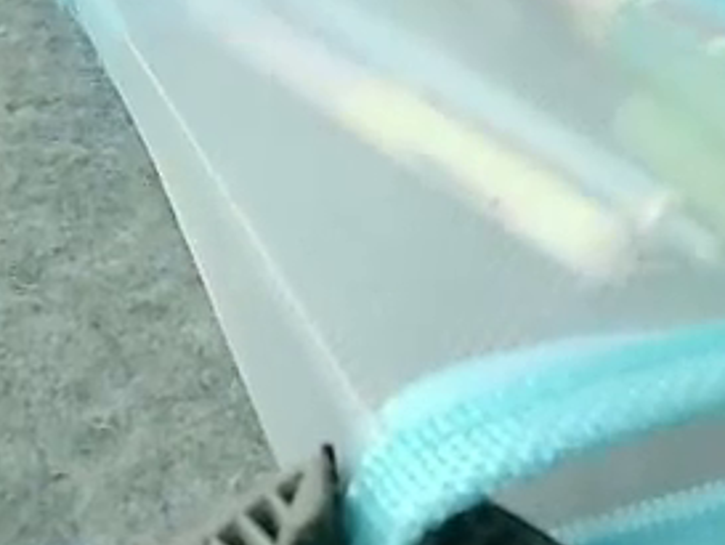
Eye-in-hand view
From where this photo was taken, how far away is pixel (455, 530), in inches? Number only.
Answer:
4.5
Between pixel (630, 89) and pixel (476, 424), how far is it, in inches? Number only.
Answer:
4.2
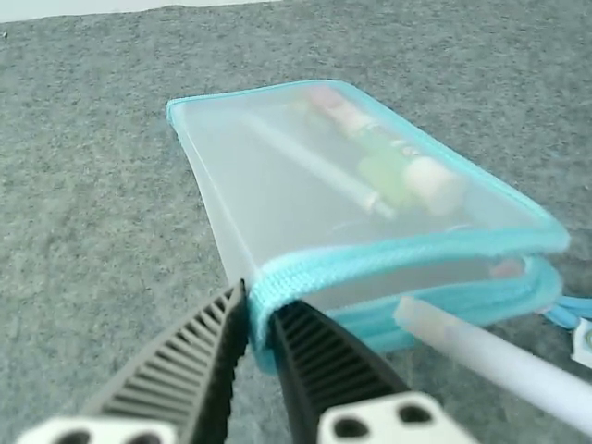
From where this photo was taken, how far away is pixel (278, 21), in inches? Number only.
Answer:
12.8
Between pixel (570, 97) and pixel (323, 260), how far is it, in inches? Number only.
Answer:
8.8
